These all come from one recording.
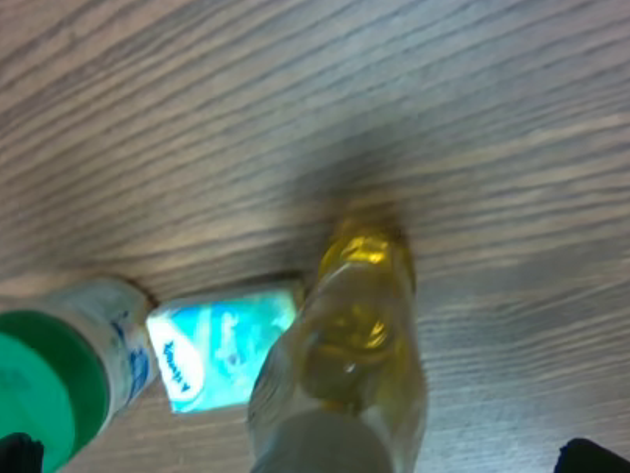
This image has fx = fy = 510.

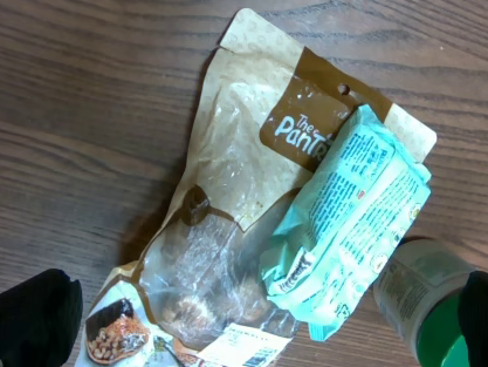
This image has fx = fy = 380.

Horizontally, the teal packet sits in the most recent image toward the right.
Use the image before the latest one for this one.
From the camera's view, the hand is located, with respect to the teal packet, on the right.
